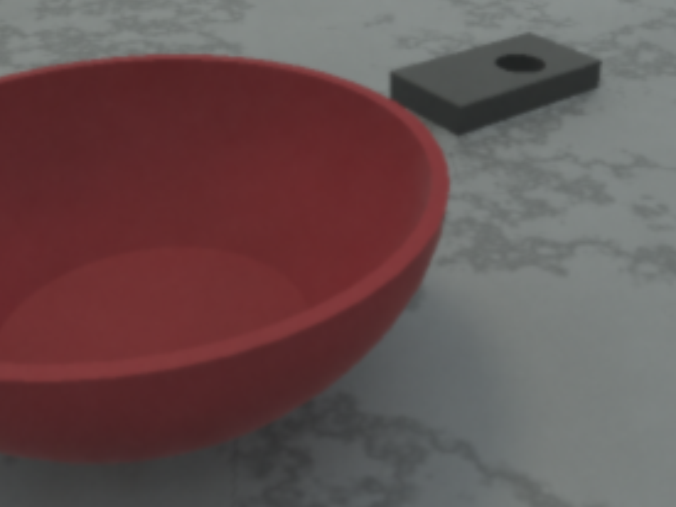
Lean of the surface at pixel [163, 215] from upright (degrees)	47
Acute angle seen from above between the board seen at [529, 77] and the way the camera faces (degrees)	55
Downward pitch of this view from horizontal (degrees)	33
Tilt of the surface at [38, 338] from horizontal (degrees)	0
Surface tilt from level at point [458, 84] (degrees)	0
